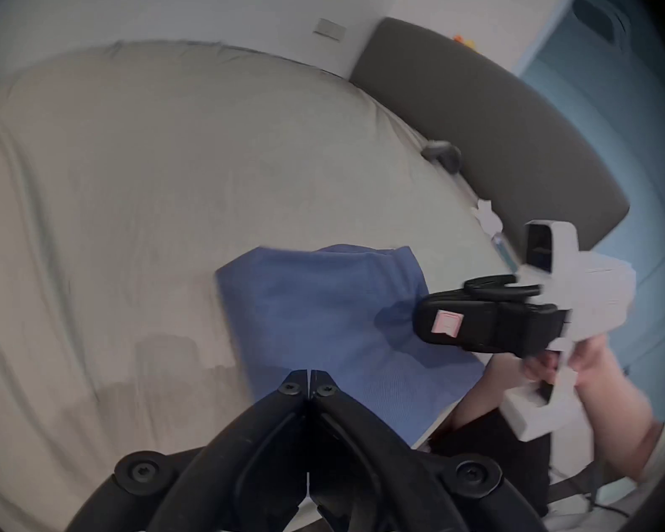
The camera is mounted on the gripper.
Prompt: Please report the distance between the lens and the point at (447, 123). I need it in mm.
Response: It's roughly 828 millimeters from the lens.

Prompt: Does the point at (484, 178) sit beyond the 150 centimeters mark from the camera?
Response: No.

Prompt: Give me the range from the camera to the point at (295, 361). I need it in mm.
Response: It's about 171 millimeters away.

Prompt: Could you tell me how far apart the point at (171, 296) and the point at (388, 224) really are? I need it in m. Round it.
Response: My estimate is 0.30 meters.

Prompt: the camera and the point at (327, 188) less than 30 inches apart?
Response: Yes.

